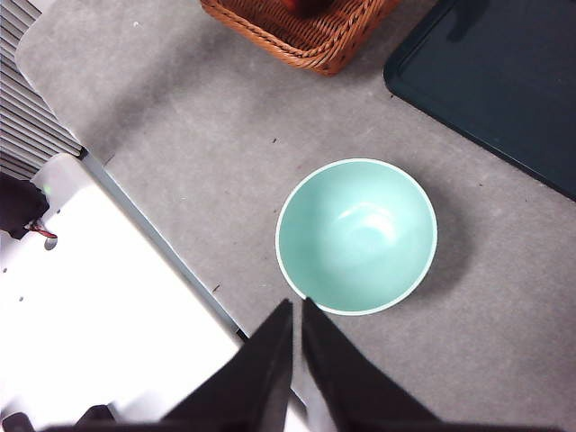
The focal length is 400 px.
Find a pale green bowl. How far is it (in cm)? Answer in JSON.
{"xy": [356, 231], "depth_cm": 35.3}
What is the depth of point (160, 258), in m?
0.417
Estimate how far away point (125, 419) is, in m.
0.371
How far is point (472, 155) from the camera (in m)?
0.344
